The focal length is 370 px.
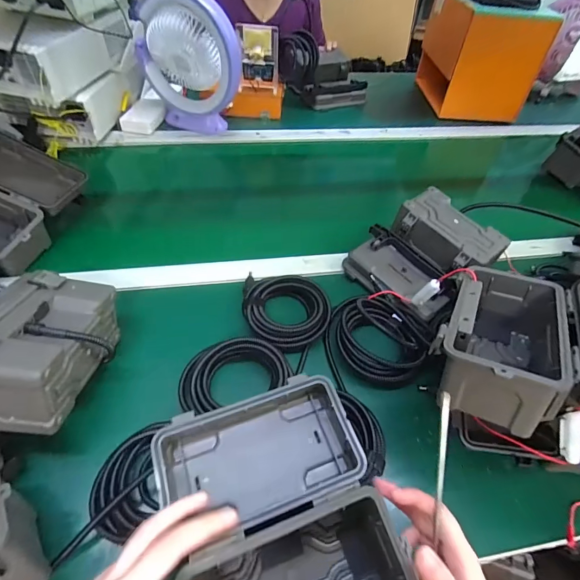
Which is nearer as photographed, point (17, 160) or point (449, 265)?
point (449, 265)

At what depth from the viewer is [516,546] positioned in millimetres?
387

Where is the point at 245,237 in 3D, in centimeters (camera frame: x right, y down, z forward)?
(-14.7, -17.5, 122.8)

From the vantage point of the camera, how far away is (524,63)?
0.92 m

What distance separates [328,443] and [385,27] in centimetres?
207.7

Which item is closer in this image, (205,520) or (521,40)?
(205,520)

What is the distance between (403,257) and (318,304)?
0.17m

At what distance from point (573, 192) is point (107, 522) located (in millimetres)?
1031

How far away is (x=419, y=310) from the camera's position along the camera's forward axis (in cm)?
53.5

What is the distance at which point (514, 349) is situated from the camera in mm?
428

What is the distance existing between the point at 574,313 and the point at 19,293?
22.86 inches

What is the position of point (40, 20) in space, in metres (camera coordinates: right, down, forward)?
(-0.445, -0.480, 0.665)

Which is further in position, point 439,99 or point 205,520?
point 439,99

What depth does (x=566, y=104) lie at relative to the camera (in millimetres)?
1244

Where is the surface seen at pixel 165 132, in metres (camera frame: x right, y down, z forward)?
(-0.280, -0.356, 0.838)

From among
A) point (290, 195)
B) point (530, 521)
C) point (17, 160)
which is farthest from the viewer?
point (290, 195)

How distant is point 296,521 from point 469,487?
0.793 ft

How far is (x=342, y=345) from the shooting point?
0.50m

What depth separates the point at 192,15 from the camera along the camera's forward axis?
756 mm

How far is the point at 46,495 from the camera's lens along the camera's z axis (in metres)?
0.40

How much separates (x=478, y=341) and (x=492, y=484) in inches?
6.46

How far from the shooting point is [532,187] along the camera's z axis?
0.89 meters

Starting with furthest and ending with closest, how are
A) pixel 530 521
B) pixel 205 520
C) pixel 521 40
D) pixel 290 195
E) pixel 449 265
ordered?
1. pixel 290 195
2. pixel 521 40
3. pixel 449 265
4. pixel 530 521
5. pixel 205 520
